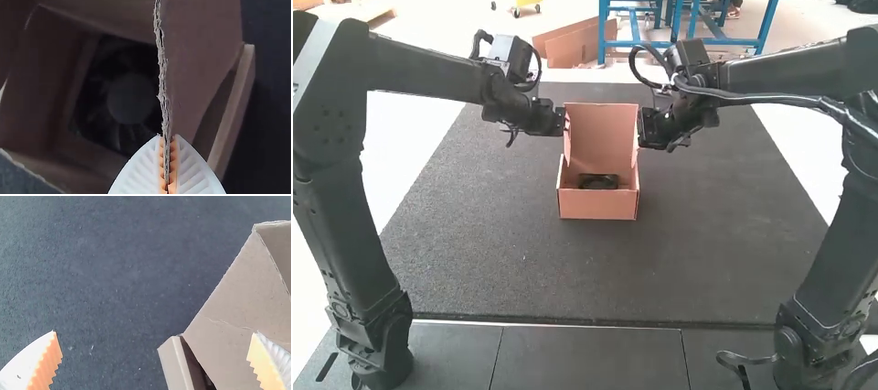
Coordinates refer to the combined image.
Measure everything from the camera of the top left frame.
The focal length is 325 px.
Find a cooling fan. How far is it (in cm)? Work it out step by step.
Position in the image: (119, 104)
Edges: (111, 148), (135, 42)
Size in pixels = sqrt((135 - 111)^2 + (148 - 42)^2) = 109 px
Actual size: about 9.1 cm
Depth = focal length * actual size / size in pixels = 325 * 9.1 / 109 = 27.1 cm
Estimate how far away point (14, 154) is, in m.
0.229
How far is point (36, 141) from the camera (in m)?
0.277
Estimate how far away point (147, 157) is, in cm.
13.2
